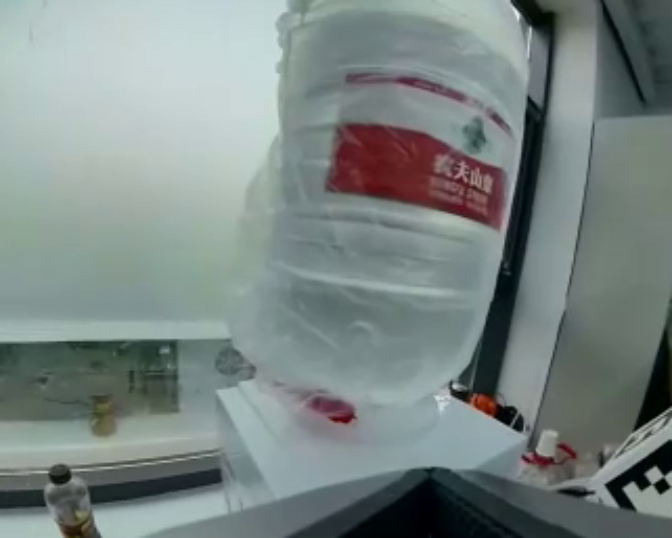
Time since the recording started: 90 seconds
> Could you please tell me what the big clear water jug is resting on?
The big clear water jug is on top of a white, box-shaped stand.
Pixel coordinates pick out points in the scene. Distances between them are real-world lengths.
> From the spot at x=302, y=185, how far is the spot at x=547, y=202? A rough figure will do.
139 centimeters.
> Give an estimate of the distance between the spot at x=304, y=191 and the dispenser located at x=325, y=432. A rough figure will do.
22 centimeters.
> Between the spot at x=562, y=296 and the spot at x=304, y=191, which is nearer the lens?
The spot at x=304, y=191.
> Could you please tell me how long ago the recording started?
The recording started 90 seconds ago.
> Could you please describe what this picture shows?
A large clear plastic water jug with a red label stands on a white unit beside a pale window, with a small dark-capped bottle at the lower left and a black-and-white patterned marker at the lower right.
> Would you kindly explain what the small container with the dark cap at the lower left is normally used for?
It is a bottle, normally used for holding liquid such as a drink.
